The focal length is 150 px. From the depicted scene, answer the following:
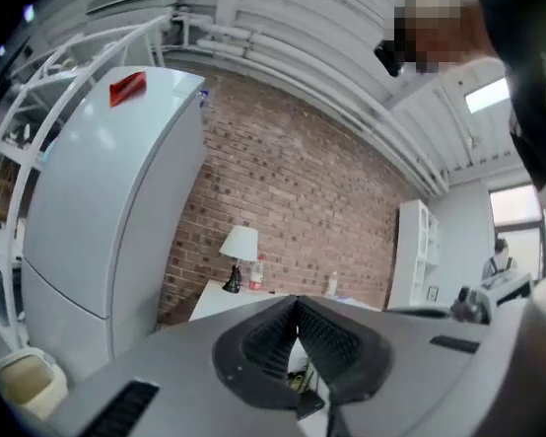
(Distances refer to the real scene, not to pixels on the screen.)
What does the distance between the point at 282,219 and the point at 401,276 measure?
1.444 metres

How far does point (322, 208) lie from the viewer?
1.179 m

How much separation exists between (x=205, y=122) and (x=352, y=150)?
1438 millimetres

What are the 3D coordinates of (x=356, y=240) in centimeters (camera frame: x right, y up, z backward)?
(78.1, -20.3, -124.6)

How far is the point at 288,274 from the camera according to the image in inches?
40.16

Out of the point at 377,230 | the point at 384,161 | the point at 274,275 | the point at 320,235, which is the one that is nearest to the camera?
the point at 274,275

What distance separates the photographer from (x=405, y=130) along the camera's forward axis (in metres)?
1.114

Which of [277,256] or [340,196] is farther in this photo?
[340,196]

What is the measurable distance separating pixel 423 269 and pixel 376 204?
953 mm

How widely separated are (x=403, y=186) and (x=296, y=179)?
5.904 feet

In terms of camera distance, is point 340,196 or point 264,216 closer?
point 264,216

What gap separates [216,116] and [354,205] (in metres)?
1.437

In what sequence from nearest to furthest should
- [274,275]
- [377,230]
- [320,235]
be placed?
[274,275], [320,235], [377,230]

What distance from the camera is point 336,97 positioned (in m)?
1.119

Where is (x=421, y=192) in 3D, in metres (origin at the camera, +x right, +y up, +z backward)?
(2.644, 0.500, -1.884)

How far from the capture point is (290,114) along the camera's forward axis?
122.4 centimetres

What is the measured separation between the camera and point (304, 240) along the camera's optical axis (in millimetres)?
1094

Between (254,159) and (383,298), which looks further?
(383,298)

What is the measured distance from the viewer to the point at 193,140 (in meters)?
0.626

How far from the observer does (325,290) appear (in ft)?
3.568

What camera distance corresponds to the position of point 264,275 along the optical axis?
3.195ft

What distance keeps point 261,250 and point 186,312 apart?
64.7cm

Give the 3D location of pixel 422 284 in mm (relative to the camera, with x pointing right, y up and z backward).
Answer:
(1694, -760, -1103)
